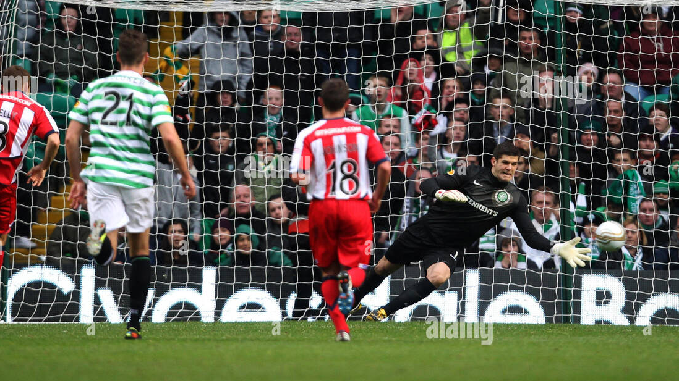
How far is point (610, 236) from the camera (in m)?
8.578
